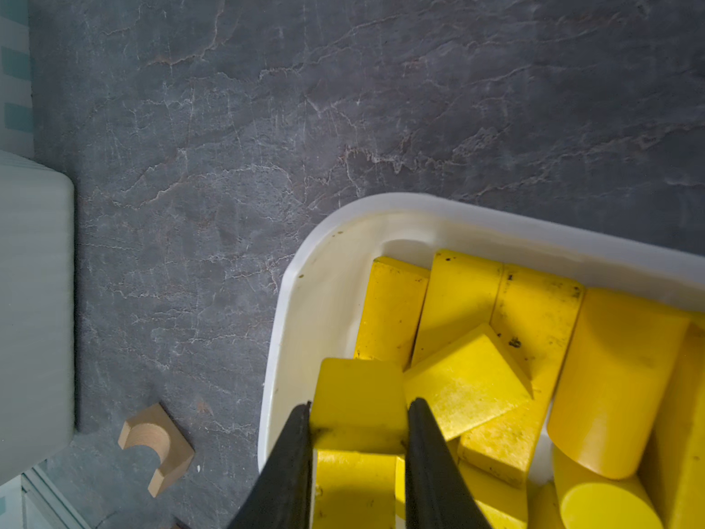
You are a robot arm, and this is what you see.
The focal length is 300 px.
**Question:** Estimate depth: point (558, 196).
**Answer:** 0.13 m

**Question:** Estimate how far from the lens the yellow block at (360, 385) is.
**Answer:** 0.09 m

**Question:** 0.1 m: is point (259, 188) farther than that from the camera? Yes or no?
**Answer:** yes

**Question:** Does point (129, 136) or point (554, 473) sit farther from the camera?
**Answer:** point (129, 136)

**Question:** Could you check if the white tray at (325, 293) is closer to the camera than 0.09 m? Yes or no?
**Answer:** no

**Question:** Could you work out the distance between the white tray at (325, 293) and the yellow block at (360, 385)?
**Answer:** 0.06 m

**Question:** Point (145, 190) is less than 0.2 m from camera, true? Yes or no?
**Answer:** no

